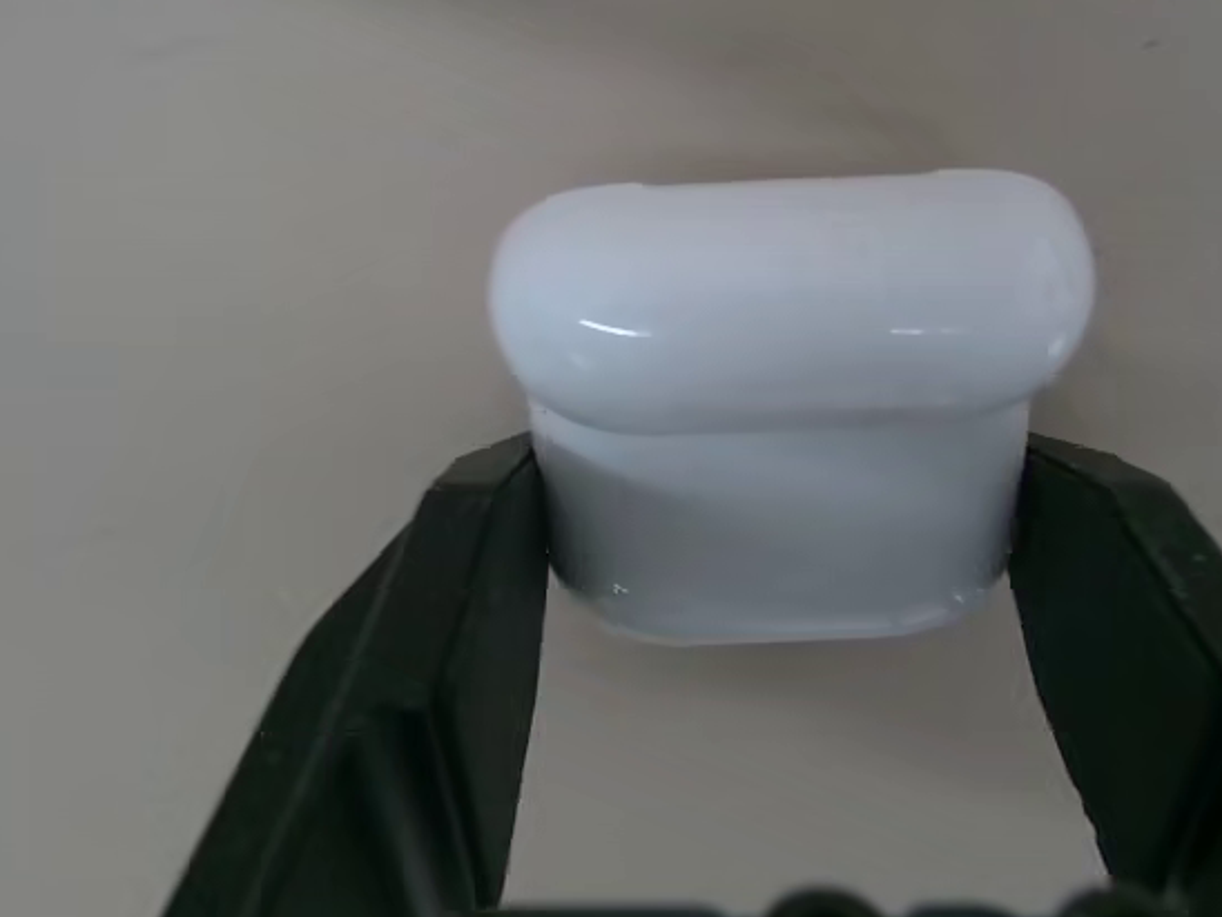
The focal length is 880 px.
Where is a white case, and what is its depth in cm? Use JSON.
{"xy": [788, 387], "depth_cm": 7.2}
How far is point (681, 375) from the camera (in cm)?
7.2
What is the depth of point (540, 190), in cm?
9.1
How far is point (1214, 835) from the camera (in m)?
0.07
